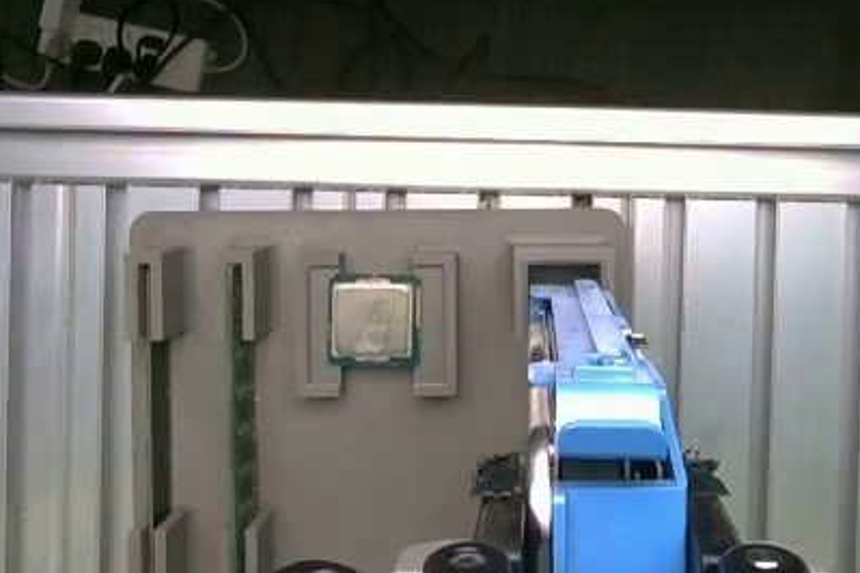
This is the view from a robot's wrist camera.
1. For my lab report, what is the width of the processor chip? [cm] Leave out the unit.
3.4
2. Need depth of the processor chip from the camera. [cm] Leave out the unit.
34.1
